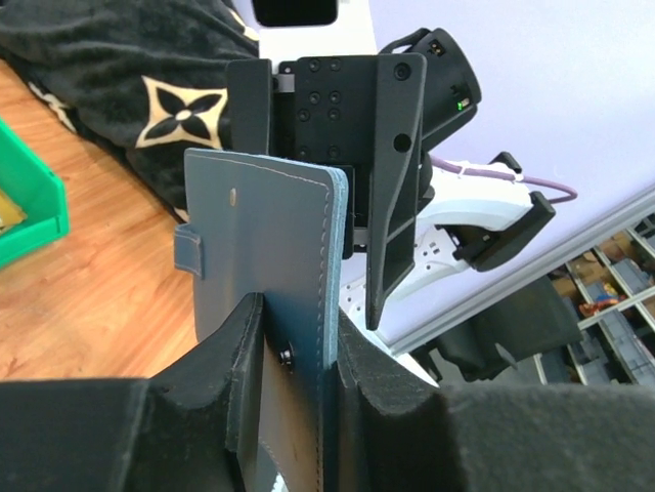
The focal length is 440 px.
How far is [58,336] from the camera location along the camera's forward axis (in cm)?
46.7

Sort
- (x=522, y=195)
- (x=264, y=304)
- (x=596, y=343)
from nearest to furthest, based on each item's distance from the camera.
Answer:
(x=264, y=304) → (x=522, y=195) → (x=596, y=343)

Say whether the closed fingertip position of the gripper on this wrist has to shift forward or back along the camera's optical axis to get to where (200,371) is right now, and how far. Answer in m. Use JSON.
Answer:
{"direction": "back", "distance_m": 0.067}

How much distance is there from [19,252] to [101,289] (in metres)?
0.109

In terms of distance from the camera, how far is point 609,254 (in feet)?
18.831

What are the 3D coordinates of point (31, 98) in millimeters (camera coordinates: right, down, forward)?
(-450, -223, 638)

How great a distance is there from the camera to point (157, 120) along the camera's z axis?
0.640 m

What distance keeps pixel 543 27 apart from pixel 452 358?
1905mm

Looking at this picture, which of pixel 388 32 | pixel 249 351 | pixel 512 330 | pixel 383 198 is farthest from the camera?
pixel 512 330

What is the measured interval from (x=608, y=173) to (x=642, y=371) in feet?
14.967

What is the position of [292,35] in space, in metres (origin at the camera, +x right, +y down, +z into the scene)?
(-0.018, -0.106, 0.221)

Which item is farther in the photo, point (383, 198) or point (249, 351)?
point (383, 198)

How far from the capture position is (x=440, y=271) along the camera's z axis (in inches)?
22.48

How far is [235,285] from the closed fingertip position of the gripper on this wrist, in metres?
0.025

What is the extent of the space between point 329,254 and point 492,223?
1.424 ft

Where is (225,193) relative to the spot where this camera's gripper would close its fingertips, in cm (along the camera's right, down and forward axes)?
(-2.7, -3.9, 0.9)

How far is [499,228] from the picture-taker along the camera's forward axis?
0.507 m

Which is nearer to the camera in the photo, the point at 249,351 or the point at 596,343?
the point at 249,351

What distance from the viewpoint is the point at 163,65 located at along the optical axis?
62.9cm

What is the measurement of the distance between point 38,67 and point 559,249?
0.930 metres

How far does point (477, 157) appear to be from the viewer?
2.654 ft

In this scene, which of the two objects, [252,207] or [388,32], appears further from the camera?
[388,32]

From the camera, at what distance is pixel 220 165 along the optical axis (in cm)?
16.0

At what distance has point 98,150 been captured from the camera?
2.249 feet

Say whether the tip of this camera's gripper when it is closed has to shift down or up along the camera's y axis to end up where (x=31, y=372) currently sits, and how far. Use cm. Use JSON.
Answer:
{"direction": "down", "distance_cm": 10.9}

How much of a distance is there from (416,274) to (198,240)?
16.59 inches

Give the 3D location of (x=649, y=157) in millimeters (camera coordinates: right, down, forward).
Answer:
(527, -145, 755)
